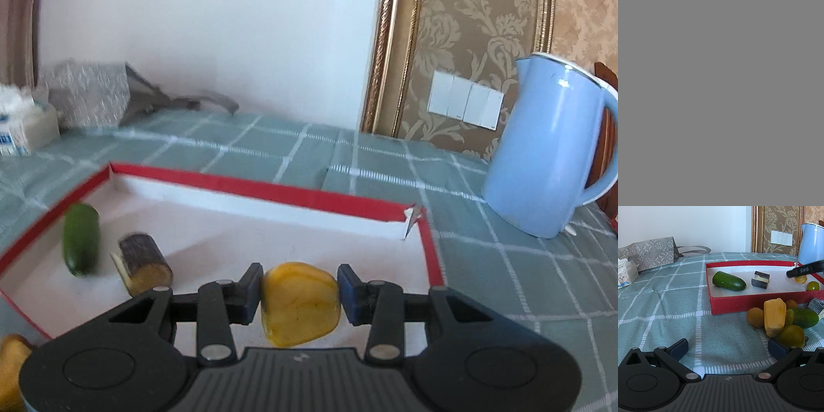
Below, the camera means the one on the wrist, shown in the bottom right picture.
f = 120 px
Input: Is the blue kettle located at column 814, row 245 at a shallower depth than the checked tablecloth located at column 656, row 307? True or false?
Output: False.
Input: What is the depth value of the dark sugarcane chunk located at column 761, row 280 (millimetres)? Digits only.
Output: 247
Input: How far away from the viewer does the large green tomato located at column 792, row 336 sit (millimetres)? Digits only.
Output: 126
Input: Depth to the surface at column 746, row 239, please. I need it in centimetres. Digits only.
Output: 69.6
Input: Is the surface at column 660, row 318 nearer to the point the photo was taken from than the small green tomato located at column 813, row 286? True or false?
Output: True.
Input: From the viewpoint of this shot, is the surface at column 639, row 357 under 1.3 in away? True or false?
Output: False.
